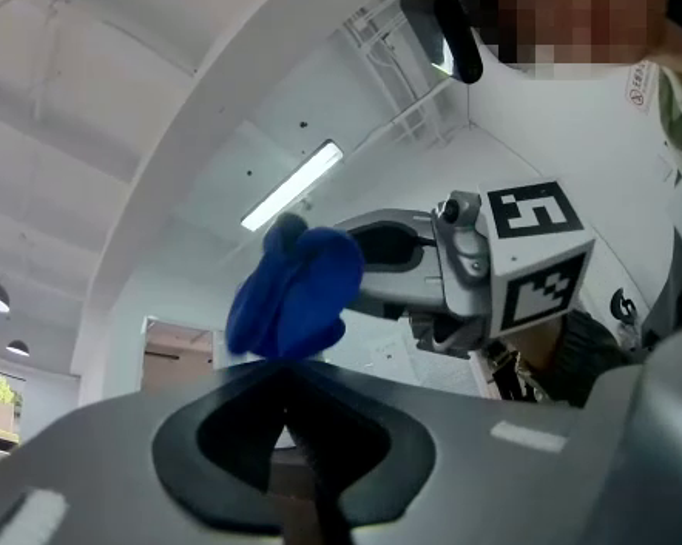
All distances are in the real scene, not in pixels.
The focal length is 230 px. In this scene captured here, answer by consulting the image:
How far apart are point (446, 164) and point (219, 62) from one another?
2.551 meters

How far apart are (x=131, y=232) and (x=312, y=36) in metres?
1.228

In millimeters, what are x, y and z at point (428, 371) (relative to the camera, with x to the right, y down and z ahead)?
(697, 769, 1801)

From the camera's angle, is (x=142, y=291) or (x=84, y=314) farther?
(x=142, y=291)

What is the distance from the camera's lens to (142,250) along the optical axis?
103.6cm

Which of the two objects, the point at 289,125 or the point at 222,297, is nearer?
the point at 289,125

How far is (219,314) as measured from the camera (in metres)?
2.942

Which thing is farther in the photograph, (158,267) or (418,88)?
(158,267)

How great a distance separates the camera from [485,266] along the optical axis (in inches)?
6.09

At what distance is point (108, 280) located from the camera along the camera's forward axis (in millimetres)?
1128

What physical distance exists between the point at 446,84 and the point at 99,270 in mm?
3180

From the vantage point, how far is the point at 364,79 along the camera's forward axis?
1.988 metres

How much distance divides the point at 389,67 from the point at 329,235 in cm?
265.6

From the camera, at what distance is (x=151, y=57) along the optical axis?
1.004 meters

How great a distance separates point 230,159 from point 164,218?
5.834 ft

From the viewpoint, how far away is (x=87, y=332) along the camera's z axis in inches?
66.80

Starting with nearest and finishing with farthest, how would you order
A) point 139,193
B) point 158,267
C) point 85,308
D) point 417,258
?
1. point 417,258
2. point 139,193
3. point 85,308
4. point 158,267

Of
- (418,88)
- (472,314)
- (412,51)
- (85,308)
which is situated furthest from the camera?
(418,88)

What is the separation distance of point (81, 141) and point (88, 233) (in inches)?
51.55

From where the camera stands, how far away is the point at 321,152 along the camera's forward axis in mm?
1779

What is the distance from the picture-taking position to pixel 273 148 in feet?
7.547

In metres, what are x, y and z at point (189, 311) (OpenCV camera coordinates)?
(-1.916, 0.543, 2.576)

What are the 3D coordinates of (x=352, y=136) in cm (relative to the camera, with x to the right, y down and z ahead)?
(19.5, -161.6, 256.6)
